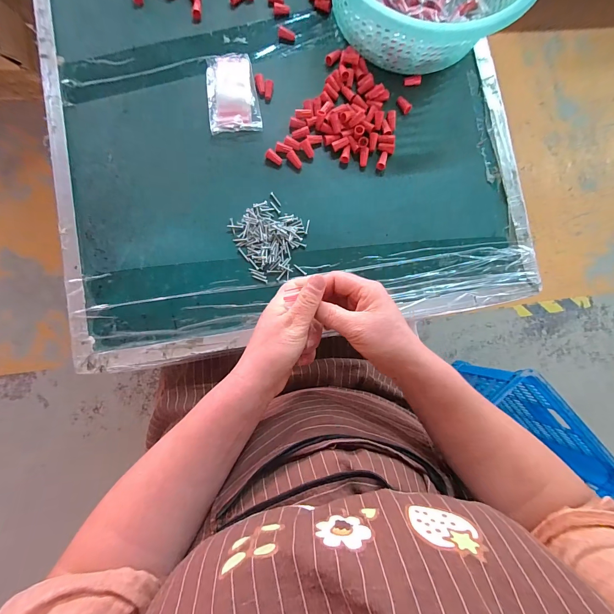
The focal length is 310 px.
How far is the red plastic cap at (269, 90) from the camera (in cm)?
41.8
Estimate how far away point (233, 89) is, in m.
0.405
